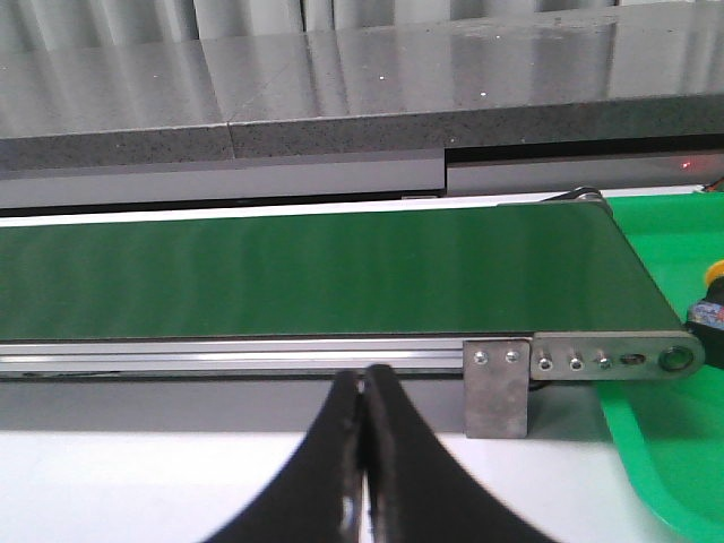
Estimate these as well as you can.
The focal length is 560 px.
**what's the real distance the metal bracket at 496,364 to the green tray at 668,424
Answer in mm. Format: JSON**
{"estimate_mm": 108}

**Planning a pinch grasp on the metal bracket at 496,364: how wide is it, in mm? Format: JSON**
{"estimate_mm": 33}

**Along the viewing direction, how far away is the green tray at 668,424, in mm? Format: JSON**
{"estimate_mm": 313}

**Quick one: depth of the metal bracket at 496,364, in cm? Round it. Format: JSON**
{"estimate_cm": 29}

